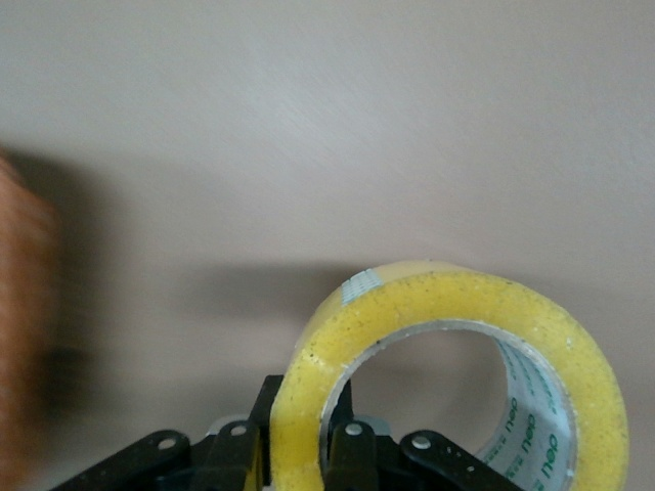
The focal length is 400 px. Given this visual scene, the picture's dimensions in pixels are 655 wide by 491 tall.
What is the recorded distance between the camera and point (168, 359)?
0.694 ft

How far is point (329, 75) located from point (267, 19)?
0.039 meters

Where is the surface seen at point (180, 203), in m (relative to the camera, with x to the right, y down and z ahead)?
(-0.077, -0.024, 0.202)

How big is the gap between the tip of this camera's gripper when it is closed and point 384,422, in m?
0.034

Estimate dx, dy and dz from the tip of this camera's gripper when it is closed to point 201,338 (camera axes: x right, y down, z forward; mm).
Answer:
(-59, -15, 47)

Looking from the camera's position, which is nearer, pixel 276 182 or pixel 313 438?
pixel 313 438

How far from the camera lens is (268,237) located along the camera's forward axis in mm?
205

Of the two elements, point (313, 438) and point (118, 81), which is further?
point (118, 81)

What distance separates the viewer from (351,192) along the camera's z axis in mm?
201

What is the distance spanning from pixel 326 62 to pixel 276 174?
0.059 m

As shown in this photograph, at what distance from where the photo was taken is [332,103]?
0.196 m

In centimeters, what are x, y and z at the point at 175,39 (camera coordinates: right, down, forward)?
(-7.6, -10.3, 19.3)

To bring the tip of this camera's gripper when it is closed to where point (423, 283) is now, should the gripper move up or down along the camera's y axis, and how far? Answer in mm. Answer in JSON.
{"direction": "up", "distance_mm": 52}

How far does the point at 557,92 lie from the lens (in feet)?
0.633

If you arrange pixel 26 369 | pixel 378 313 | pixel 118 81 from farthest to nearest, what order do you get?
1. pixel 118 81
2. pixel 26 369
3. pixel 378 313

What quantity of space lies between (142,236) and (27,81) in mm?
95

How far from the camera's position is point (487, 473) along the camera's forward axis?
0.096 m

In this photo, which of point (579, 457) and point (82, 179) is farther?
point (82, 179)

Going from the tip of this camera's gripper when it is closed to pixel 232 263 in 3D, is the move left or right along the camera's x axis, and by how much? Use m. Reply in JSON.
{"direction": "left", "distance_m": 0.041}

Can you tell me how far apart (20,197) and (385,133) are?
0.159 metres

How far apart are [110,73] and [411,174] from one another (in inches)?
6.23

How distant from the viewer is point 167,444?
109mm

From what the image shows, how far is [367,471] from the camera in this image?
0.301 ft

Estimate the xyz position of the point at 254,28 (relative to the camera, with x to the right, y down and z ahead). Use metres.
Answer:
(-0.037, -0.108, 0.191)

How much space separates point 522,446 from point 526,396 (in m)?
0.019

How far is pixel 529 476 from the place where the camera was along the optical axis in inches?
5.52

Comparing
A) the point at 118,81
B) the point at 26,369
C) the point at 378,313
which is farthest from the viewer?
the point at 118,81
